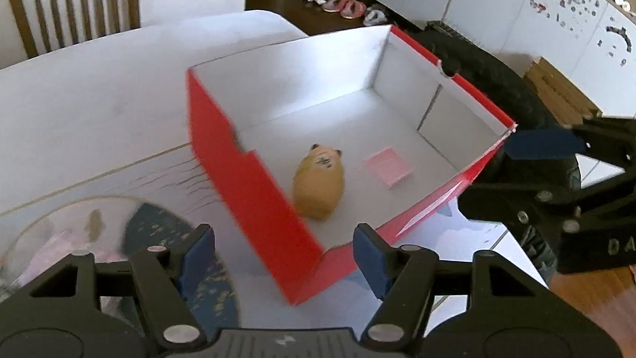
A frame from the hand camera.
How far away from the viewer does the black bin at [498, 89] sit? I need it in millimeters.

around 539 millimeters

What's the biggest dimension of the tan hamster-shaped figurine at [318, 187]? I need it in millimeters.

around 72 millimeters

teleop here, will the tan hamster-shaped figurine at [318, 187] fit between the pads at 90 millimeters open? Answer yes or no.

yes

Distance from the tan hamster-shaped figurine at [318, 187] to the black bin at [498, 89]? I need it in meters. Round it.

around 0.44 meters

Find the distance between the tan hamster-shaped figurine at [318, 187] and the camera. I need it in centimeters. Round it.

around 31 centimeters

